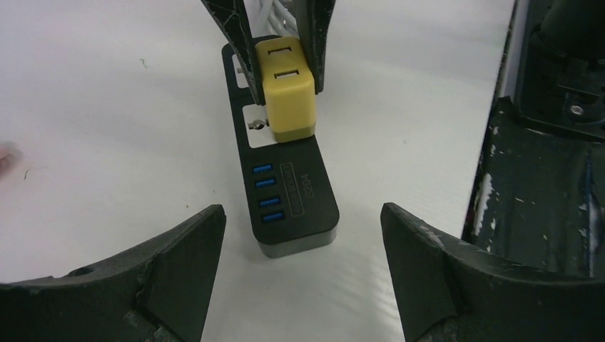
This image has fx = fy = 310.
From the gripper's fingertips, what is the position of the yellow USB charger plug, in mm? Axes: x forward, y left, z up. -> 4, 7, 64
Taking the point where the gripper's fingers meet when closed as the origin, give the x, y, z location of the black plastic power strip in mm along the camera axes, x forward, y left, z up. -> 23, 6, -2
